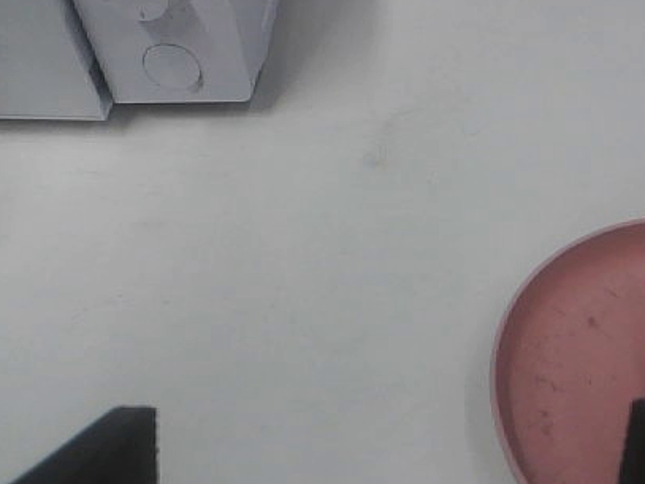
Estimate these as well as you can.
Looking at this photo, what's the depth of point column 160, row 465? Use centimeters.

38.3 centimeters

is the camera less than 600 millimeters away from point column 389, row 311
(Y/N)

Y

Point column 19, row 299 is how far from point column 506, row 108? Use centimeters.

32.1 centimeters

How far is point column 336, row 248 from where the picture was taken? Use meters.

0.458 meters

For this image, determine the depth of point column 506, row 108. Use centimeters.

52.1 centimeters

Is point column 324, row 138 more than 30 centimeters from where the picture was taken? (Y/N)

Y

